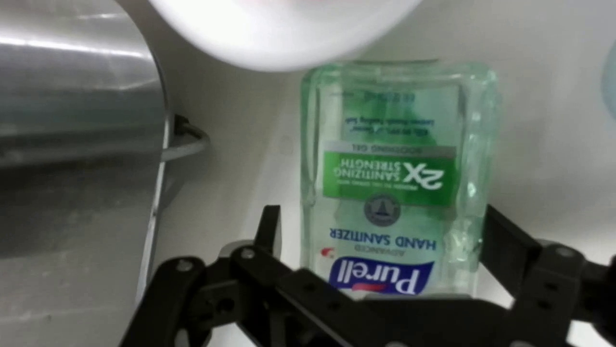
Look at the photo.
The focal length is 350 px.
In the actual world, the spot at pixel (138, 155) is how far from the spot at pixel (314, 132)? (in centimetres) A rough figure will do. Use a full sentence. As the crow flies, the spot at pixel (138, 155) to the spot at pixel (314, 132) is 7 centimetres.
Find the distance between the steel appliance near (77, 144) and the spot at pixel (149, 326). (in centimetres) A rough figure will do. Use a full sentence. Measured point to point, the steel appliance near (77, 144) and the spot at pixel (149, 326) are 6 centimetres apart.
Is the steel appliance near (77, 144) nearer to the camera than the spot at pixel (173, 85), or the other way round? Use a full sentence. From the camera's viewpoint, the closer of the spot at pixel (173, 85) and the steel appliance near (77, 144) is the steel appliance near (77, 144).
Determine the additional camera distance of the spot at pixel (314, 132) over the spot at pixel (149, 326). (in centimetres) A rough figure will do. Use a full sentence. Relative to the camera, the spot at pixel (314, 132) is deeper than the spot at pixel (149, 326) by 5 centimetres.
Which is nearer to us in this shot, the spot at pixel (259, 183) or the spot at pixel (138, 155)? Use a full sentence. Of the spot at pixel (259, 183) and the spot at pixel (138, 155), the lower depth value goes to the spot at pixel (138, 155).
The spot at pixel (579, 199) is how far from the camera? (in centimetres) A rough figure will do. Use a full sentence. The depth of the spot at pixel (579, 199) is 14 centimetres.
